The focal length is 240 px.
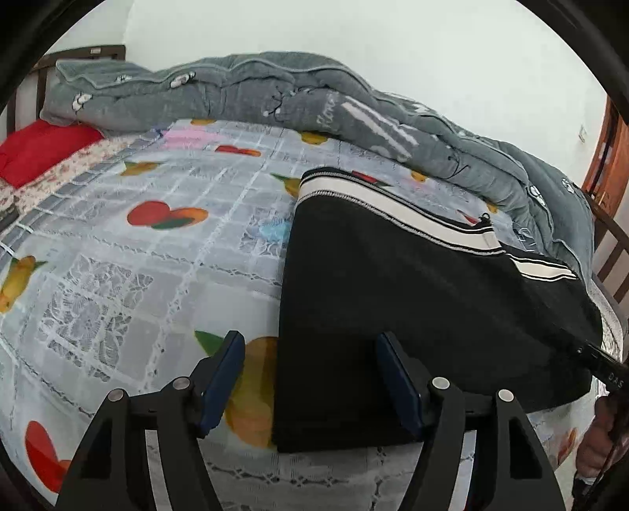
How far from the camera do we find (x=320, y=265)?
0.156 metres

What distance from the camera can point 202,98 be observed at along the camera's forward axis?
16.14 inches

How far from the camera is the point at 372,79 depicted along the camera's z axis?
56.5 centimetres

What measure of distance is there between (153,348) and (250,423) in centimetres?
6.6

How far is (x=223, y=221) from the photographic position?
20.1 centimetres

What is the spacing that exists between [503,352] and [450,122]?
58.4cm

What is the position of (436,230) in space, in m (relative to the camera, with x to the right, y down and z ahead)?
(0.131, -0.044, 0.226)

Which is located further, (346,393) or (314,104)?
(314,104)

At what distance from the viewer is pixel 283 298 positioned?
0.138m

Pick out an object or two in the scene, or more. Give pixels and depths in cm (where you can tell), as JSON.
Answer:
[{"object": "fruit-print bedspread", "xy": [157, 244], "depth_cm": 16.2}, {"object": "crumpled grey quilt", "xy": [275, 94], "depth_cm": 42.3}, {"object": "wooden footboard rail", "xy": [613, 252]}, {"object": "red pillow", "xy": [39, 149]}]

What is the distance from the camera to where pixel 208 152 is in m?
0.337

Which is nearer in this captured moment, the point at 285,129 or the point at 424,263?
the point at 424,263

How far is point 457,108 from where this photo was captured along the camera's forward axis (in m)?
0.571

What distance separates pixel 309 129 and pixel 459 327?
47.3cm

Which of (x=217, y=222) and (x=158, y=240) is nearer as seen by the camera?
(x=158, y=240)

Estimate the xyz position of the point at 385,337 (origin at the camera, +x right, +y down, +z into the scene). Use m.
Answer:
(0.036, 0.031, 0.110)

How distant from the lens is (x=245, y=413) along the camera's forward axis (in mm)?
100

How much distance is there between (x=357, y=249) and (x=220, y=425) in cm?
14.3
